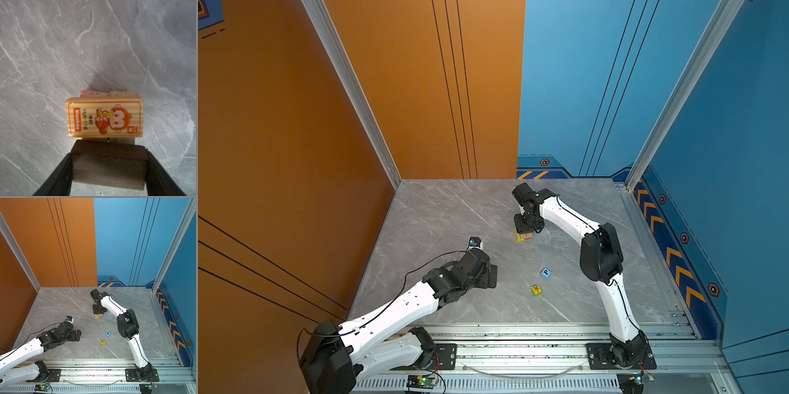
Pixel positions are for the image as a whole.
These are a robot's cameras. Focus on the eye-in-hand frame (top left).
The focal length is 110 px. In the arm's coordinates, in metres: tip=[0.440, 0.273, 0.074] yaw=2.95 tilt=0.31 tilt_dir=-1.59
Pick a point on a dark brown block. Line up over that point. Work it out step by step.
Dark brown block: at (108, 169)
Where the gripper would land: (107, 157)
Offset right in the image ≈ 0.001 m
Offset up in the image ≈ -0.002 m
Image right, in the arm's axes = (cos(yaw), sin(yaw)) = (cos(2.95), sin(2.95)) = (-0.982, 0.190)
Image up, in the arm's axes = (-sin(yaw), cos(yaw)) = (-0.190, -0.982)
Move = offset right × image right + offset up × image up = 0.001 × (-0.982, 0.190) + (-0.002) × (-0.190, -0.982) = (-0.001, 0.002) m
Goal = tip + move = (0.440, 0.273) + (-0.001, 0.002) = (0.439, 0.275) m
Distance to move = √((-0.001)² + 0.002²) = 0.002 m
Lined up already (within 0.02 m)? 0.002 < 0.02, so yes
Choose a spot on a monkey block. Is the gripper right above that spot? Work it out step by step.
Monkey block: at (104, 116)
Where the gripper would land: (107, 157)
Offset right in the image ≈ -0.002 m
Offset up in the image ≈ 0.035 m
Image right, in the arm's axes = (cos(yaw), sin(yaw)) = (cos(2.95), sin(2.95)) = (-0.982, 0.190)
Image up, in the arm's axes = (-sin(yaw), cos(yaw)) = (-0.190, -0.982)
Move = offset right × image right + offset up × image up = -0.002 × (-0.982, 0.190) + 0.035 × (-0.190, -0.982) = (-0.005, -0.035) m
Goal = tip + move = (0.440, 0.273) + (-0.005, -0.035) = (0.435, 0.238) m
Distance to move = √((-0.005)² + (-0.035)²) = 0.035 m
Lined up (within 0.02 m)? 0.035 ≥ 0.02, so no
